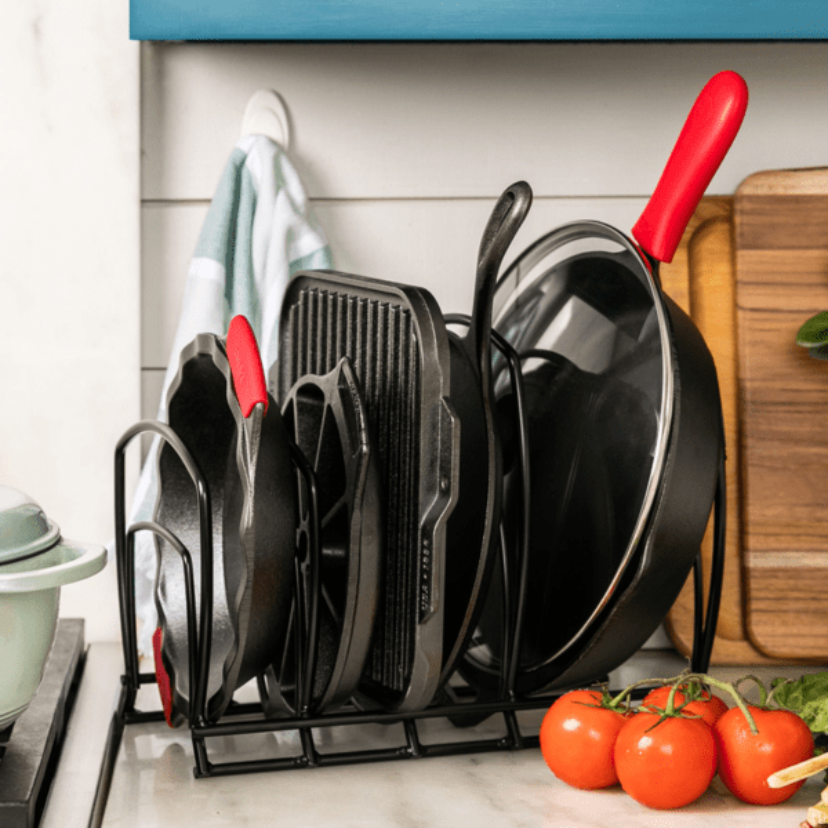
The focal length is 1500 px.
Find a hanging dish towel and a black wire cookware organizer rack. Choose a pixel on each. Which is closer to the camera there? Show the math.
Hanging dish towel: pixel (227, 289), depth ≈ 123.8 cm
Black wire cookware organizer rack: pixel (307, 635), depth ≈ 100.3 cm
Comparison: 100.3 < 123.8
Answer: black wire cookware organizer rack
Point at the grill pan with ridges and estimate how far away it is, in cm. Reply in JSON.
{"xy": [406, 453], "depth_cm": 97.8}
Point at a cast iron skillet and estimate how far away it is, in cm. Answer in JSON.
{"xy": [610, 425], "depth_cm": 104.7}
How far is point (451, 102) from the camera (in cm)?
127.4
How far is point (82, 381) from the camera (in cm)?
124.8
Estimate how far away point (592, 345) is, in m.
1.082
